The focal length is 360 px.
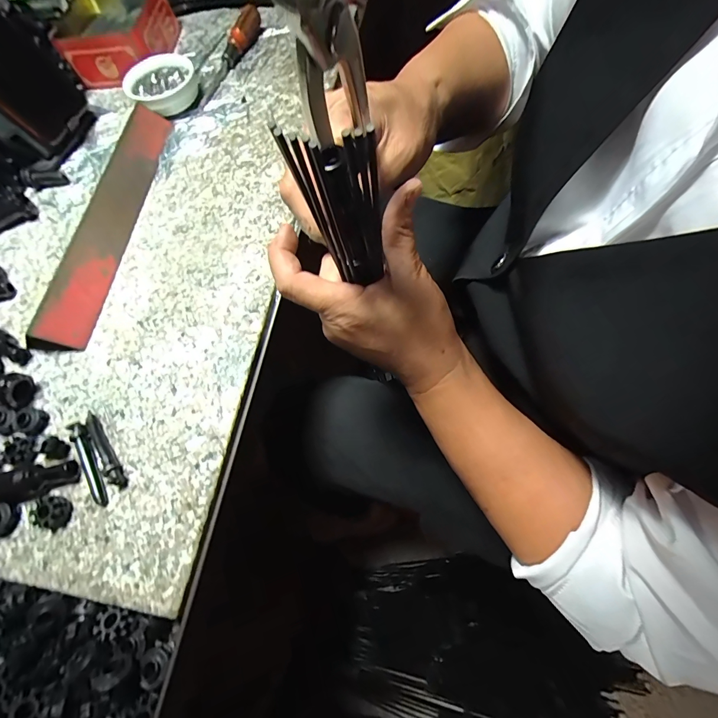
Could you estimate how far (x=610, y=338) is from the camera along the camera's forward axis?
0.166 metres

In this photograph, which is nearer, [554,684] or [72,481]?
[72,481]

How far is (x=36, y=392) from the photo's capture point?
0.886 feet

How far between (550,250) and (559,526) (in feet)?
0.547

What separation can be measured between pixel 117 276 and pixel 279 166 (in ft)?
0.576

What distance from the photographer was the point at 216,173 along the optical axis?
34.9 centimetres

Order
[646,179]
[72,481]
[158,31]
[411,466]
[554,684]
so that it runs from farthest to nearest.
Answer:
[554,684] → [158,31] → [411,466] → [72,481] → [646,179]

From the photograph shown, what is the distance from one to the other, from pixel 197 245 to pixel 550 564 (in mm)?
348

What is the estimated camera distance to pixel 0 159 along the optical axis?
0.350 m

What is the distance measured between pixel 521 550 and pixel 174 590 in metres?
0.208

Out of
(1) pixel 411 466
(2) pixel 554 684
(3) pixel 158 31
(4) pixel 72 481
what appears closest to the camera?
(4) pixel 72 481

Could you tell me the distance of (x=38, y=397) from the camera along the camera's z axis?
0.269 meters

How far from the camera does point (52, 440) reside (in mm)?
242

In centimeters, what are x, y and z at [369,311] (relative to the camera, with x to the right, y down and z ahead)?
(0.6, -2.6, 19.9)

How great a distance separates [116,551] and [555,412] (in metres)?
0.285

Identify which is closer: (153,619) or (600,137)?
(600,137)

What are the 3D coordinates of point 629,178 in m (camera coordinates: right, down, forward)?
(0.133, -0.089, 0.177)

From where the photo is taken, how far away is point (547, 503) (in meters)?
0.208

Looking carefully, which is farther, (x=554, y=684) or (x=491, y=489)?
(x=554, y=684)

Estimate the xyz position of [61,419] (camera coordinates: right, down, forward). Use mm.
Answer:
(-216, 44, 262)

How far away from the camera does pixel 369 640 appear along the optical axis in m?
0.816

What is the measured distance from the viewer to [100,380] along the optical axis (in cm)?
27.1

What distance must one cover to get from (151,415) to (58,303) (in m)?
0.122
